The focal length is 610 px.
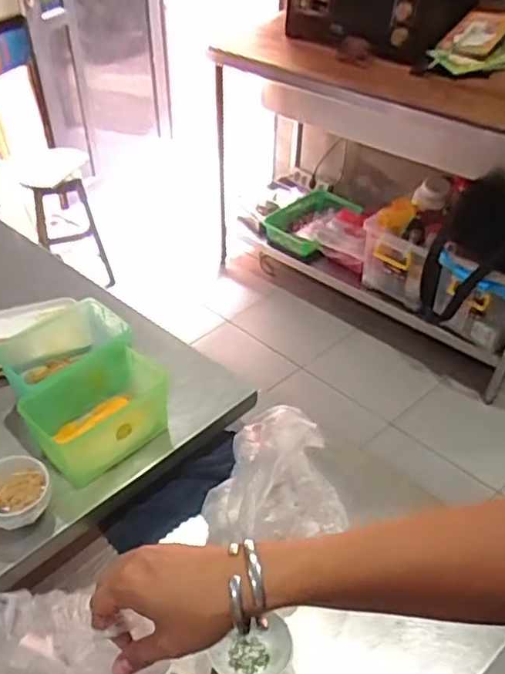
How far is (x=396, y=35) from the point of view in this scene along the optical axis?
1911 mm

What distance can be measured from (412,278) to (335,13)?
85.4 centimetres

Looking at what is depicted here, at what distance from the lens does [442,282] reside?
1.952m

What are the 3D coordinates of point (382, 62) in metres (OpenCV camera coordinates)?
(0.323, -0.684, 1.869)

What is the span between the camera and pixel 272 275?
249.8 centimetres

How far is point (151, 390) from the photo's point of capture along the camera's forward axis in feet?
2.793

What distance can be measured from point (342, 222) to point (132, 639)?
1.965 m

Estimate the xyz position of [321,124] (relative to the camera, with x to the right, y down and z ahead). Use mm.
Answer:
(196, -623, 2146)

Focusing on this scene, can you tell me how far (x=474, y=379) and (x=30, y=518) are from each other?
1647 millimetres

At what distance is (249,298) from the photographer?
254.9cm

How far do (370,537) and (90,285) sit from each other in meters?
0.895

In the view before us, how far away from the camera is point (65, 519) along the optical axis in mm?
789

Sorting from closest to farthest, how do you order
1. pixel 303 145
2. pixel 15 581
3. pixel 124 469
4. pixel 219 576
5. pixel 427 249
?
pixel 219 576, pixel 15 581, pixel 124 469, pixel 427 249, pixel 303 145

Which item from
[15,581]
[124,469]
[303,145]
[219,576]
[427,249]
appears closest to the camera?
[219,576]

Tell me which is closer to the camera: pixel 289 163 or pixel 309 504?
pixel 309 504

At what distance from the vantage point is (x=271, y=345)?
2232 millimetres

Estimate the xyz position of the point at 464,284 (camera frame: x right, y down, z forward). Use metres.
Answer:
(0.602, -0.121, 1.949)

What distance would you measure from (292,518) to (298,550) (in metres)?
0.345

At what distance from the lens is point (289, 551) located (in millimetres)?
427

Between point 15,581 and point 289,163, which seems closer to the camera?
point 15,581

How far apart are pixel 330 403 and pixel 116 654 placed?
166.1cm

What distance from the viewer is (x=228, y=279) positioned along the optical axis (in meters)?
2.560

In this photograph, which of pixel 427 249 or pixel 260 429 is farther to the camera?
pixel 427 249
